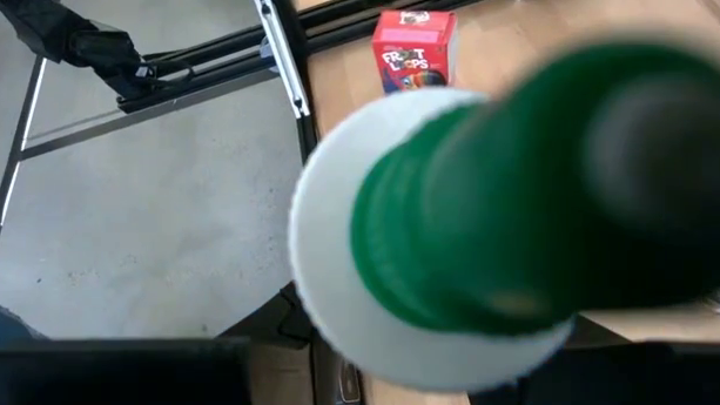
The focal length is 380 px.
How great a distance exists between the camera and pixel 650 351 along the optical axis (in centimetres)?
3.9

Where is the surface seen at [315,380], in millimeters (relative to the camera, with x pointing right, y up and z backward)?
(-8, -31, -66)

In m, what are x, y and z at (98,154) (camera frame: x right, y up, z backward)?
(-1.228, 0.226, -1.782)

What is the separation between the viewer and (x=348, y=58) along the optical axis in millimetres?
529

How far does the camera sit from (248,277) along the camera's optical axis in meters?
1.351

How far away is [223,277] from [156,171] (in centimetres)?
63.1

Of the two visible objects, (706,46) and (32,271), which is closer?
(706,46)

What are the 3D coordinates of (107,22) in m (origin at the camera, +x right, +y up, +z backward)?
(-1.492, 1.063, -2.231)

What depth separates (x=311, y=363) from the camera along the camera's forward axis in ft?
0.203

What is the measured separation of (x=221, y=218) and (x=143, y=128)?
0.705 m

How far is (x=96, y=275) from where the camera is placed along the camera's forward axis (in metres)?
1.493

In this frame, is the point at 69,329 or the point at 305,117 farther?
the point at 69,329

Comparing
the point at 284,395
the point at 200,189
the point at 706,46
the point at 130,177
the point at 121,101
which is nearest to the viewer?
the point at 284,395

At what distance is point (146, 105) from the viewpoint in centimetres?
56.8

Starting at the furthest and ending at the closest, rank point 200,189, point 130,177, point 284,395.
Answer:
point 130,177
point 200,189
point 284,395

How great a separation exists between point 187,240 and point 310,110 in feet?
3.843

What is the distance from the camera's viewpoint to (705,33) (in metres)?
0.421

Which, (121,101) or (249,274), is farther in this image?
(249,274)

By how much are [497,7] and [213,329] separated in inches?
49.34

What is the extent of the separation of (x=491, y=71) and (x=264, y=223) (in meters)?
1.122

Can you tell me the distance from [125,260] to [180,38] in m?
1.210

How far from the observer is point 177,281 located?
1.405 m

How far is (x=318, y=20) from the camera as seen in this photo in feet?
1.818
